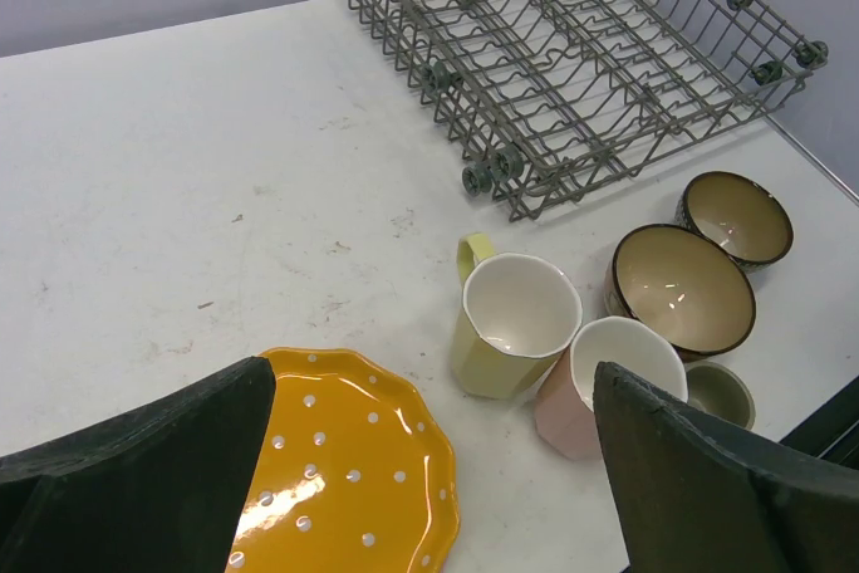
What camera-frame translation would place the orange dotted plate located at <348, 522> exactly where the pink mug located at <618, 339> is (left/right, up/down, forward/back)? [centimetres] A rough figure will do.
right 18, up 11, forward 4
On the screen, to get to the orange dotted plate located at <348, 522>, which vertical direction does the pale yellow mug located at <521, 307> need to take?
down
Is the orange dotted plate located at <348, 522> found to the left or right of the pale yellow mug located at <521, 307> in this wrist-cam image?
left
